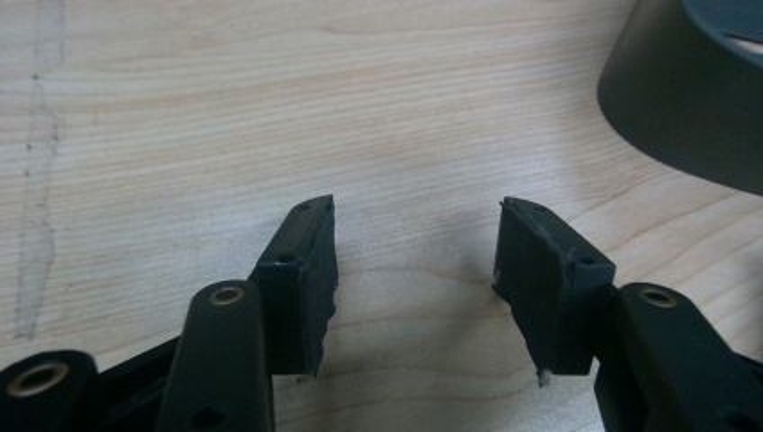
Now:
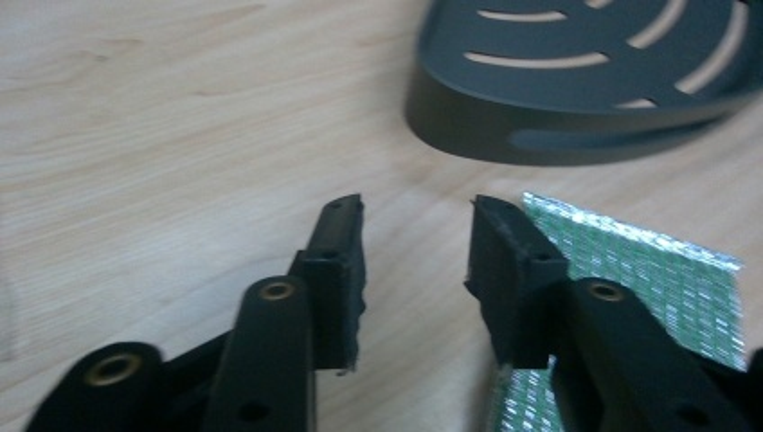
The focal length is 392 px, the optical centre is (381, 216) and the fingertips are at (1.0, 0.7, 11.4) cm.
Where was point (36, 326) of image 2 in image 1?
[72, 297]
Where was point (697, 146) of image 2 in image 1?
out of view
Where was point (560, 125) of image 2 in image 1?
out of view
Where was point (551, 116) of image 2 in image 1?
out of view
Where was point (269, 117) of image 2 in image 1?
[411, 72]
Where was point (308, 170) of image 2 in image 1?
[455, 147]
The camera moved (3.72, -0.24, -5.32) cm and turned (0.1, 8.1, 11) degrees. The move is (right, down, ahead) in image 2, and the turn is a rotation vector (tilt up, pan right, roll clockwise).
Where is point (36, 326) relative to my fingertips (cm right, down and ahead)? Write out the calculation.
Same point in image 1: (72, 297)
Lens distortion: small
Without the rotation = (72, 297) rotated by (-0.1, -8.1, -11) degrees = (-4, 380)
Parallax in y = 380 − 326 = 54 px
Pixels from centre = 380 − 216 = 164 px
Depth = (focal length × move down − pixels from centre × move ahead) ÷ parallax = (392 × (-0.24) − 164 × (-5.32)) ÷ 54 = (-94.08 − (-872.48)) ÷ 54 = 778.4 ÷ 54 = 14.4 cm
Right of the camera = (x − centre x) × depth ÷ focal length = (36 − 381) × 14.4 ÷ 392 = -12.7 cm
Down from the camera = (y − centre y) × depth ÷ focal length = (326 − 216) × 14.4 ÷ 392 = 4.0 cm
From the fingertips = (right, down, depth) − fingertips = (-12.7, 4.0, 14.4) − (1.0, 0.7, 11.4) = (-13.7, 3.3, 3.0) cm
Would the fingertips close on that exact spot? no
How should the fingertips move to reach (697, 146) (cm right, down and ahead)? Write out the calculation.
Same point in image 1: out of view, so can't triangulate
Estimated depth ≈ 20.7 cm
Right of the camera ≈ 16.9 cm
Down from the camera ≈ -3.7 cm
From the fingertips = (right, down, depth) − fingertips = (16.9, -3.7, 20.7) − (1.0, 0.7, 11.4) = (15.9, -4.4, 9.3) cm
Would the fingertips close on that exact spot? no
